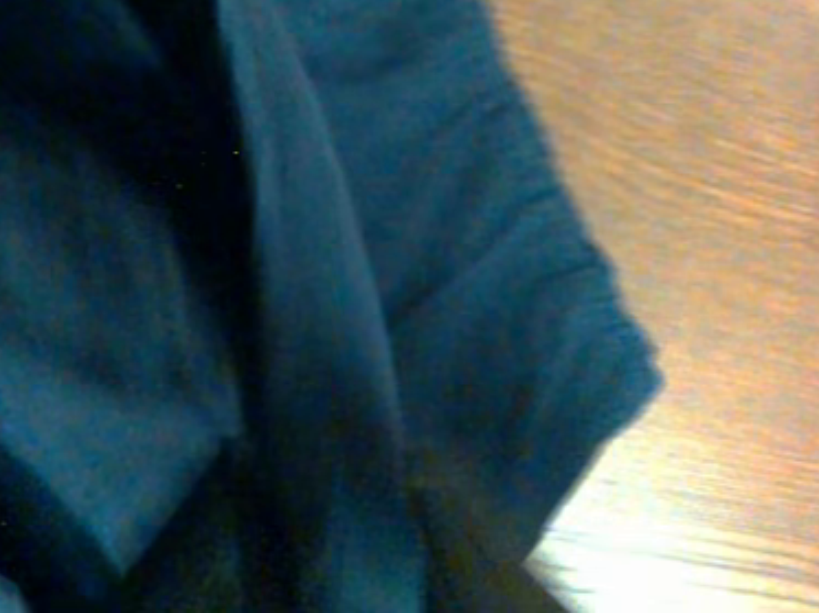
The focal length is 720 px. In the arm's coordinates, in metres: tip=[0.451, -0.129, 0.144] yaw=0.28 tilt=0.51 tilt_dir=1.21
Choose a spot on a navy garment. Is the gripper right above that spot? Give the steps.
Navy garment: pixel (119, 271)
Spot straight below the gripper: (193, 304)
Gap right in the image ≈ -0.022 m
Gap up in the image ≈ 0.010 m
Image right, in the arm's axes = (cos(yaw), sin(yaw)) = (cos(0.28), sin(0.28)) = (0.961, 0.276)
Image up, in the arm's axes = (-sin(yaw), cos(yaw)) = (-0.276, 0.961)
Move = gap right × image right + gap up × image up = -0.022 × (0.961, 0.276) + 0.010 × (-0.276, 0.961) = (-0.024, 0.004) m
Goal = tip + move = (0.451, -0.129) + (-0.024, 0.004) = (0.427, -0.125) m
Length of the move = √((-0.024)² + 0.004²) = 0.024 m
Lined up (within 0.02 m)? 0.024 ≥ 0.02, so no
